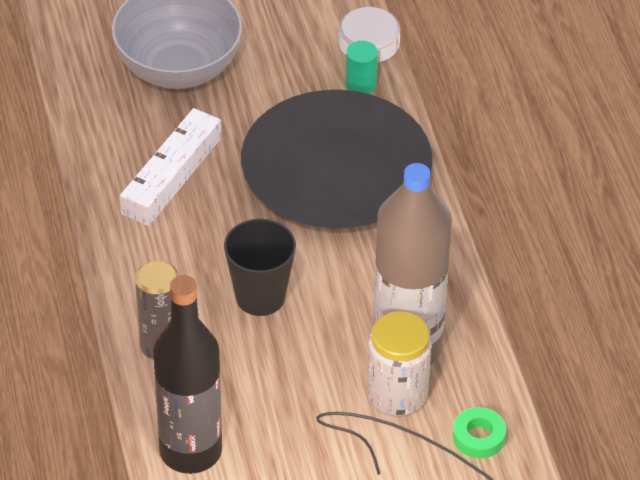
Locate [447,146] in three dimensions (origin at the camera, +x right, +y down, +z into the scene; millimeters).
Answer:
(225, -165, 4402)

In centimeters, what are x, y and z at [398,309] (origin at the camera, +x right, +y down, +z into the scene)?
(9.4, 8.4, 300.6)

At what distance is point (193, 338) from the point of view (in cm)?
282.4

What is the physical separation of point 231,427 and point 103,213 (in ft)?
1.282

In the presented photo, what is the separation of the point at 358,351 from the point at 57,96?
0.601m

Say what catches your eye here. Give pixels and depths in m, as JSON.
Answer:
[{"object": "can", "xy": [371, 30], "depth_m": 3.444}]

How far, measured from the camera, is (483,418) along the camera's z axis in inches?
118.80

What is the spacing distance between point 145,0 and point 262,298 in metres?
0.552

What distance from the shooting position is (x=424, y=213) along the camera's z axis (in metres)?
2.903

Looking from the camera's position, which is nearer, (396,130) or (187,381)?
(187,381)

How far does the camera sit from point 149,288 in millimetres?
2997

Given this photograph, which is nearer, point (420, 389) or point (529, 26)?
point (420, 389)

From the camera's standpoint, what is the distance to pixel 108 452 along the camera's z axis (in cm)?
394.7

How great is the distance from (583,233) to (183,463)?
1465 mm

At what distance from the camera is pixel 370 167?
3.313m

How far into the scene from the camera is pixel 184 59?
135.67 inches

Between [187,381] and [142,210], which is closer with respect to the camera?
[187,381]

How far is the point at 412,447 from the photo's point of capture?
3.010 meters
